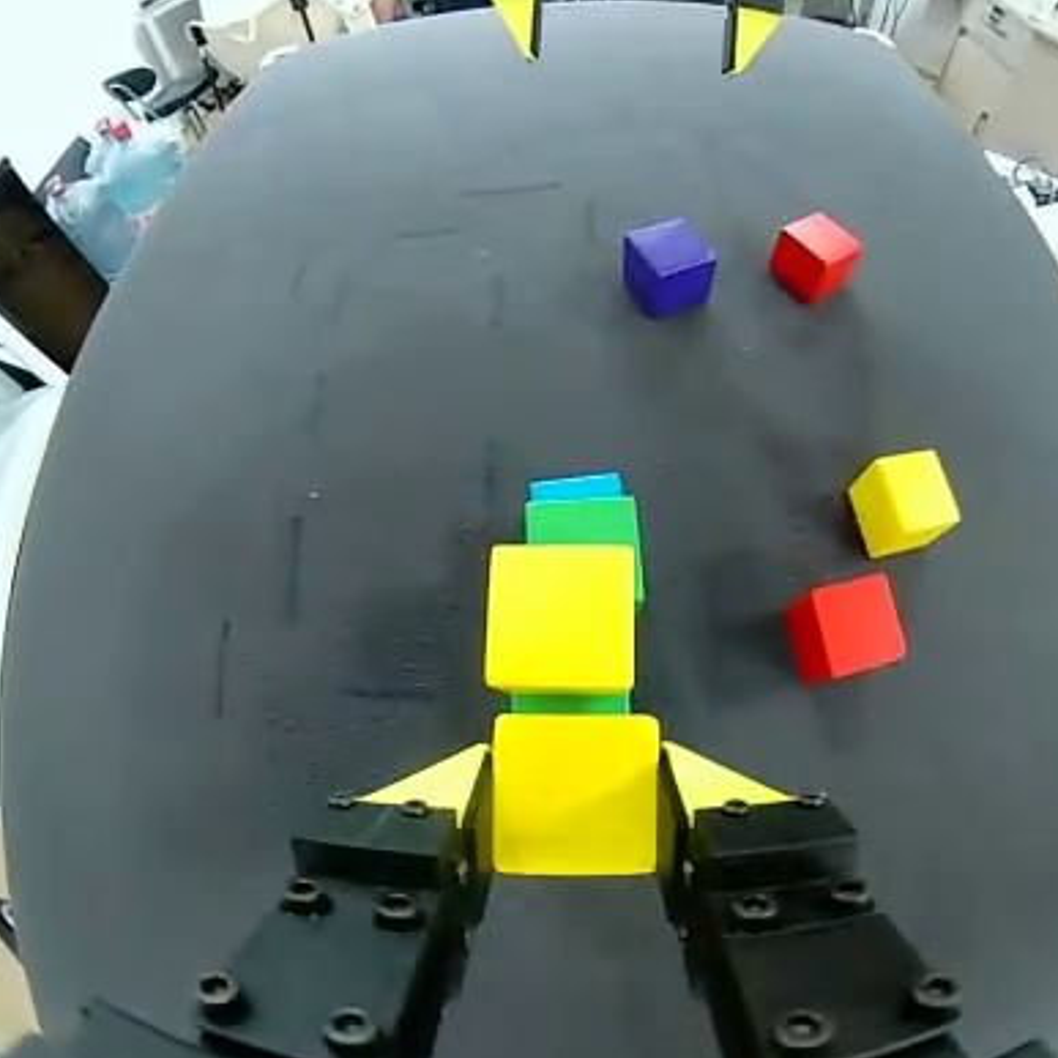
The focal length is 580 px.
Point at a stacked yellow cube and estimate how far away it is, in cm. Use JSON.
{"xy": [561, 616], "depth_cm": 12.3}
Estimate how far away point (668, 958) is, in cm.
16.9
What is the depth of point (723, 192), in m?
0.28
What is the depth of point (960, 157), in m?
0.31
